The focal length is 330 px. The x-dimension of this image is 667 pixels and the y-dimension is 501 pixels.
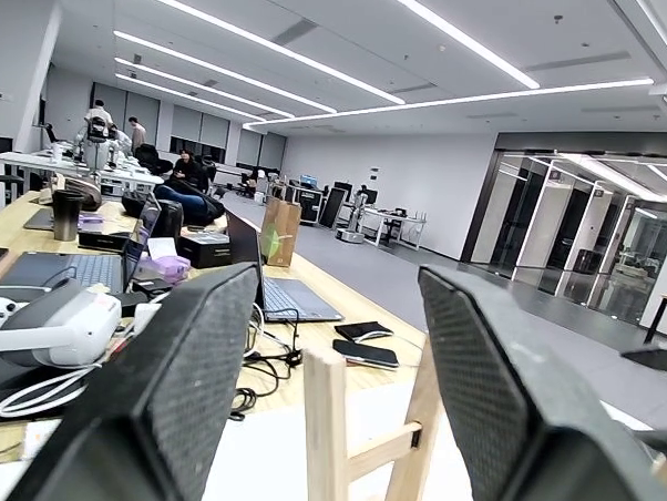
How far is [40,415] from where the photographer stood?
1.356 feet

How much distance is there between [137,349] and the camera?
6.0 cm

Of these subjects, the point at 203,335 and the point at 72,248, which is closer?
the point at 203,335

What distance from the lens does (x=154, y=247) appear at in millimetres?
966

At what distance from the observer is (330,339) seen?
0.82m

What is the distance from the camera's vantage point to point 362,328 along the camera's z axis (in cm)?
90.1

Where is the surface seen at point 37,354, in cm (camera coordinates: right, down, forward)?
(-39.5, 13.9, 44.9)

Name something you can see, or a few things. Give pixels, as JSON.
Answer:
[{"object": "stool", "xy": [327, 443]}]

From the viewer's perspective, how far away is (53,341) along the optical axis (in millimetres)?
448

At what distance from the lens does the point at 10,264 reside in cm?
85.1

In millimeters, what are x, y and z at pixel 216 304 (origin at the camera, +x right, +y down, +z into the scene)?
(-26, 12, 74)

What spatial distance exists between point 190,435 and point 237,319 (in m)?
0.03

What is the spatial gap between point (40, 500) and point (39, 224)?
5.180ft

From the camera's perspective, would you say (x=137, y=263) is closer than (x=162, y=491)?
No

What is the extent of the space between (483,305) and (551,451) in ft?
0.09

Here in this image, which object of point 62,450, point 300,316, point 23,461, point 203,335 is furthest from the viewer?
point 300,316

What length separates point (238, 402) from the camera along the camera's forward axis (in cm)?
52.7

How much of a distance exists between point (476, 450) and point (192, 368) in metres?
0.06
